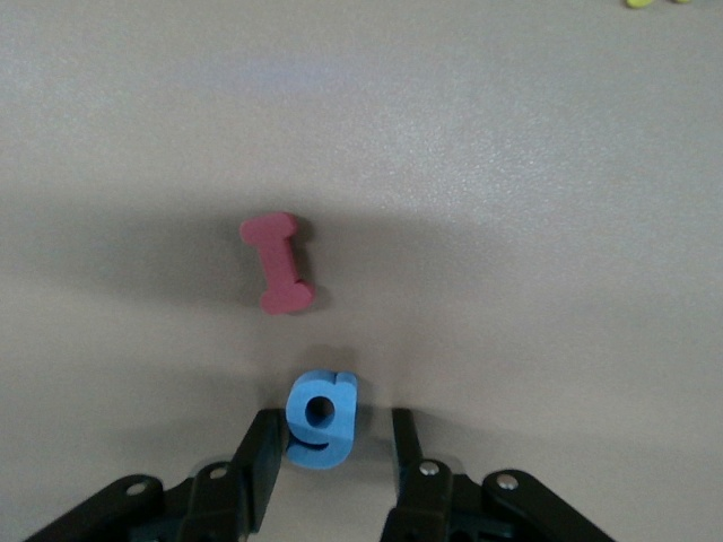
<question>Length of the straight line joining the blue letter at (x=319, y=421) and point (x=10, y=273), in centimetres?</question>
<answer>~11.6 cm.</answer>
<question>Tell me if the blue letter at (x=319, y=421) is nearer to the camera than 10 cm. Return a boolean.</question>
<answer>False</answer>
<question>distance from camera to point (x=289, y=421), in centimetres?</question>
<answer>~14.7 cm.</answer>
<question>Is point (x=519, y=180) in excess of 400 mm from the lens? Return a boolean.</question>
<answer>False</answer>
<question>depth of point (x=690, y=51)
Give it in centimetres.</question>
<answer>~13.4 cm.</answer>
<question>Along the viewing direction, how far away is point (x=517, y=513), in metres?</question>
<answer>~0.098 m.</answer>
